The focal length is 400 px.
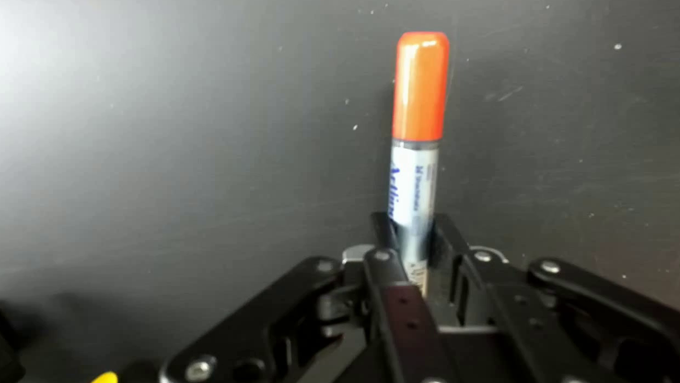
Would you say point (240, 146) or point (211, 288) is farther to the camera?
point (211, 288)

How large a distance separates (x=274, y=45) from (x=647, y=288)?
8.87 inches

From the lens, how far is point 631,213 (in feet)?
0.650

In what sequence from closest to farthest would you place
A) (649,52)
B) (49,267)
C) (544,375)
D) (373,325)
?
(544,375) < (373,325) < (649,52) < (49,267)

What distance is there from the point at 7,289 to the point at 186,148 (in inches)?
5.90

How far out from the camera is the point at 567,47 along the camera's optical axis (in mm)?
180

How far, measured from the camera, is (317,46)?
0.619 ft

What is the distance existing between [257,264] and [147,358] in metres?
0.100

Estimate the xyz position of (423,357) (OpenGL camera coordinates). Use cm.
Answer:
(1.6, -3.2, -7.7)

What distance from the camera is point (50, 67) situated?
0.662 ft

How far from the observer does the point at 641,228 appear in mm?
199

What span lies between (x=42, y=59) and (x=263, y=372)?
20.5cm

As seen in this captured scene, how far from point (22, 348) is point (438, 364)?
0.956 ft

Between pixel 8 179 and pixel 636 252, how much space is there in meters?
0.335

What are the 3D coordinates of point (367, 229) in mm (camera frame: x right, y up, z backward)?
(15, -20, -212)

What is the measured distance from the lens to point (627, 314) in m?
0.100

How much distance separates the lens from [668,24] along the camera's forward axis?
0.571 feet

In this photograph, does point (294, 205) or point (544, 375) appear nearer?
point (544, 375)

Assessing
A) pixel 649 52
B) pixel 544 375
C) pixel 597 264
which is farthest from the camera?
pixel 597 264

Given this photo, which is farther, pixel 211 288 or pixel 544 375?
pixel 211 288

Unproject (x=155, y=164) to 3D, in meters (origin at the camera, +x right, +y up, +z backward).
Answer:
(-0.098, 0.014, -0.212)

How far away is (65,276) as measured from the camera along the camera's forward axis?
236mm

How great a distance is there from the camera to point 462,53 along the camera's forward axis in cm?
18.4
